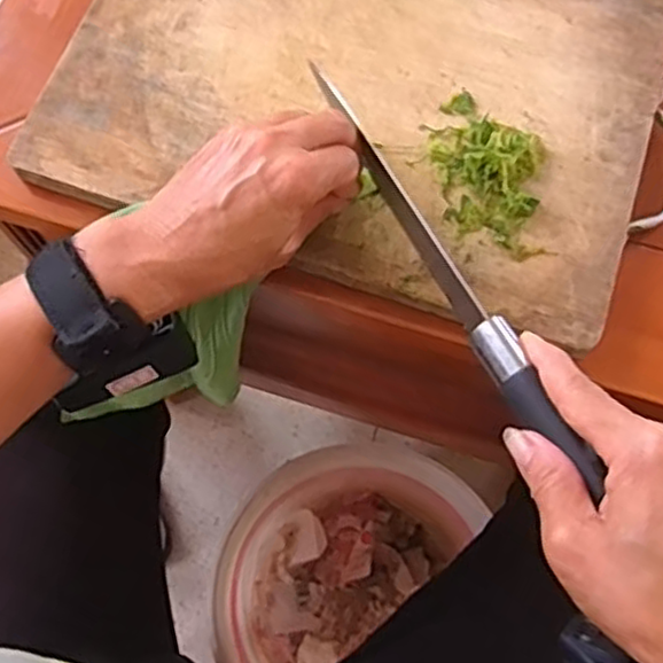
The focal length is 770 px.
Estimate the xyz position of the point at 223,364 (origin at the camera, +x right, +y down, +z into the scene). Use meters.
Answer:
(-0.061, 0.017, 0.426)

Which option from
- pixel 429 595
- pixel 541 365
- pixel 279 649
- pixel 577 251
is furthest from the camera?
pixel 279 649

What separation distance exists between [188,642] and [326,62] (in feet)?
2.225

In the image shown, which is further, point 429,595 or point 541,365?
point 429,595

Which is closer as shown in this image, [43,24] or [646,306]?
[646,306]

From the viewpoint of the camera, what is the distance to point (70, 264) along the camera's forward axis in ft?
1.033

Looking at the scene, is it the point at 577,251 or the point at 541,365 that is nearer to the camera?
the point at 541,365

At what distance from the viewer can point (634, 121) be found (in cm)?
43.4

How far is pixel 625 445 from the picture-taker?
0.276m

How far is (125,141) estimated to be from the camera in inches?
16.76

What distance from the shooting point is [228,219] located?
0.334 meters

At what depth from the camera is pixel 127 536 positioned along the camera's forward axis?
56.1 centimetres

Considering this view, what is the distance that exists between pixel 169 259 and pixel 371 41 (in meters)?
0.210

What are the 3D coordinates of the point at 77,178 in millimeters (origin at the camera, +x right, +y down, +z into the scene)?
(-143, -86, 418)

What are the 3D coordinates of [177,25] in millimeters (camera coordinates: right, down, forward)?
(-94, -187, 453)

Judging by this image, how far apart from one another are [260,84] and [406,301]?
15.6cm

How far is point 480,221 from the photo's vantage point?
0.412 metres

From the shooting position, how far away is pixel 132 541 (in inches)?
22.15

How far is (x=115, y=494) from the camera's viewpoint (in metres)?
0.560

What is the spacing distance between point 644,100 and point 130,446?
416 millimetres

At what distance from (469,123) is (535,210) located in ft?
0.207

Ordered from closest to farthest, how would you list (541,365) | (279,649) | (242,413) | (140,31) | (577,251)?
(541,365), (577,251), (140,31), (279,649), (242,413)

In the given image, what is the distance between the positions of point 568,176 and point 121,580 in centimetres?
40.6
